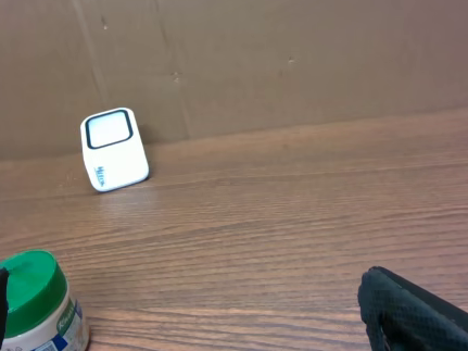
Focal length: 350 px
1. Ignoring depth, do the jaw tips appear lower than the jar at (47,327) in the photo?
no
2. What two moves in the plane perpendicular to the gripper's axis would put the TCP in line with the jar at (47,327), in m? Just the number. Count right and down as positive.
-0.107, 0.150
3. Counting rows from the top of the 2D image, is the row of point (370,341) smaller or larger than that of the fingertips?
larger
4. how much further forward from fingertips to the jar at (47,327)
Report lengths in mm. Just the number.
107
